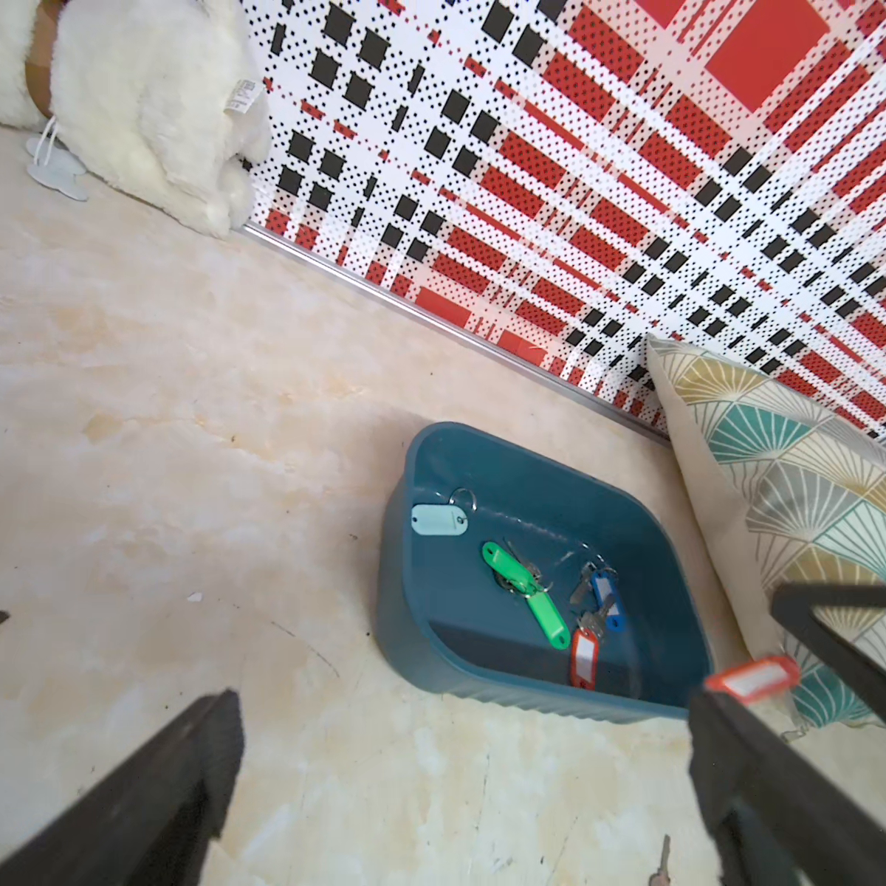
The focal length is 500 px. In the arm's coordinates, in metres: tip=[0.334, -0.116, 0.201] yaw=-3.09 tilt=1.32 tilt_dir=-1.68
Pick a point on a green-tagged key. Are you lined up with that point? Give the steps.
Green-tagged key: at (505, 564)
Going straight down, the gripper lands at: (225, 865)
Error right in the image ≈ 0.146 m
Error up in the image ≈ 0.177 m
Image right, in the arm's axes = (cos(yaw), sin(yaw)) = (cos(-3.09), sin(-3.09)) = (-0.999, -0.052)
Image up, in the arm's axes = (-sin(yaw), cos(yaw)) = (0.052, -0.999)
Move = error right × image right + error up × image up = 0.146 × (-0.999, -0.052) + 0.177 × (0.052, -0.999) = (-0.137, -0.184) m
Goal = tip + move = (0.334, -0.116) + (-0.137, -0.184) = (0.197, -0.300) m
Distance to move = √((-0.137)² + (-0.184)²) = 0.229 m
Lined up (within 0.02 m)? 0.229 ≥ 0.02, so no
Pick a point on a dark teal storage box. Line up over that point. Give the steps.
Dark teal storage box: at (529, 503)
Going straight down, the gripper lands at: (225, 865)
Error right in the image ≈ 0.162 m
Error up in the image ≈ 0.226 m
Image right, in the arm's axes = (cos(yaw), sin(yaw)) = (cos(-3.09), sin(-3.09)) = (-0.999, -0.052)
Image up, in the arm's axes = (-sin(yaw), cos(yaw)) = (0.052, -0.999)
Move = error right × image right + error up × image up = 0.162 × (-0.999, -0.052) + 0.226 × (0.052, -0.999) = (-0.150, -0.234) m
Goal = tip + move = (0.334, -0.116) + (-0.150, -0.234) = (0.184, -0.350) m
Distance to move = √((-0.150)² + (-0.234)²) = 0.278 m
Lined up to begin with (within 0.02 m)? 0.278 ≥ 0.02, so no
